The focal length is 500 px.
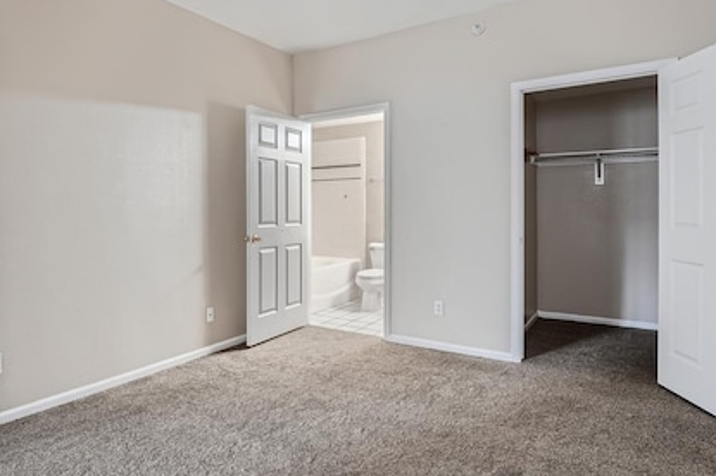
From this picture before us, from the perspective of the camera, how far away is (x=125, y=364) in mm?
3216

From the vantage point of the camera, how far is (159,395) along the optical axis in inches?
119

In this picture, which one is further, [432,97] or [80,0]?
[432,97]

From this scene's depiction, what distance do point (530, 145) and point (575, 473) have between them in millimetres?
3447

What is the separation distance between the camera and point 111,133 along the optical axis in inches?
119

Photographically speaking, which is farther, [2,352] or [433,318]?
[433,318]

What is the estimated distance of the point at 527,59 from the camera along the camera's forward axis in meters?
3.62

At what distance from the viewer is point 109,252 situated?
3.08 metres

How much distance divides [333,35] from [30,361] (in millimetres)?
3229

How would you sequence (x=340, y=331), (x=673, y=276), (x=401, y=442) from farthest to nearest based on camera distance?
1. (x=340, y=331)
2. (x=673, y=276)
3. (x=401, y=442)

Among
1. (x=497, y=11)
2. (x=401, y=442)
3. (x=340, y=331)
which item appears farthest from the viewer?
(x=340, y=331)

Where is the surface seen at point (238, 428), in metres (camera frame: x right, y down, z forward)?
(-0.62, 0.98, 2.62)

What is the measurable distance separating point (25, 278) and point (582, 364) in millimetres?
3639

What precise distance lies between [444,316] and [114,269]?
2442 millimetres

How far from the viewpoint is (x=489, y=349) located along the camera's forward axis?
3.88 metres

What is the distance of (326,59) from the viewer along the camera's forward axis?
446 cm

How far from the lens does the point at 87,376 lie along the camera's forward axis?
299 cm

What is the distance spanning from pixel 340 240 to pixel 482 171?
10.00ft

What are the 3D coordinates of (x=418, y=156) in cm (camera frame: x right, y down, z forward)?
(47, -67, 405)

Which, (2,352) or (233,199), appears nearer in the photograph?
(2,352)

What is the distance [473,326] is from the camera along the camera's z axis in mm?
3935

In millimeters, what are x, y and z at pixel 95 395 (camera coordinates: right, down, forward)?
(-1595, 952, 2986)

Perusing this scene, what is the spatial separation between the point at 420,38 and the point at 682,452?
123 inches
